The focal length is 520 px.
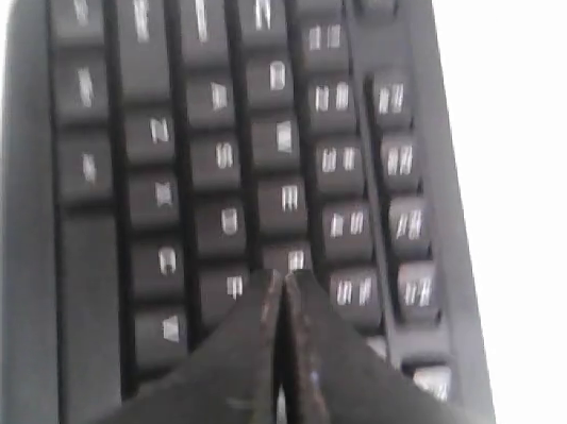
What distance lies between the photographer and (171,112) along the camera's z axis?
0.158m

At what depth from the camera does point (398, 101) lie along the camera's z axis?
6.35 inches

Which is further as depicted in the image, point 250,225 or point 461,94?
point 461,94

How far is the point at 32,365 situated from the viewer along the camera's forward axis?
0.149m

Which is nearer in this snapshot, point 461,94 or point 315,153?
point 315,153

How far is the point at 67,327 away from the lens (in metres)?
0.149

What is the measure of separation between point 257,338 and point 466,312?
0.305ft

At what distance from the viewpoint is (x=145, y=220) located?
0.152m

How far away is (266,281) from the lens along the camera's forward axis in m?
0.109

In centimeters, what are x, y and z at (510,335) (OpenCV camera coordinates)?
(7.4, 4.0, 17.7)

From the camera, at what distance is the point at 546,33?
0.190 metres

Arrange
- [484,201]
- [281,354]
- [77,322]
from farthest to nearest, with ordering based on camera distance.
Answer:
[484,201], [77,322], [281,354]

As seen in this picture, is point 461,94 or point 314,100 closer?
point 314,100

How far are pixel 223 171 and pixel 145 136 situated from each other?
0.026 meters

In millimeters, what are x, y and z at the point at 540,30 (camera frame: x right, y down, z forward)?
(93, -66, 190)

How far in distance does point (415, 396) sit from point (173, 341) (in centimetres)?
9.6

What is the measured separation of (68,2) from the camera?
160 millimetres

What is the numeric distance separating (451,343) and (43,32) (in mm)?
156

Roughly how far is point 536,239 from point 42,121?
0.165m

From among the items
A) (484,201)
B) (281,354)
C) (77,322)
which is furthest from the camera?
(484,201)

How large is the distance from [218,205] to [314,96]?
0.045 meters

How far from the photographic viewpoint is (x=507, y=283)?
0.179 metres

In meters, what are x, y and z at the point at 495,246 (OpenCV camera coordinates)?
(0.071, 0.011, 0.180)
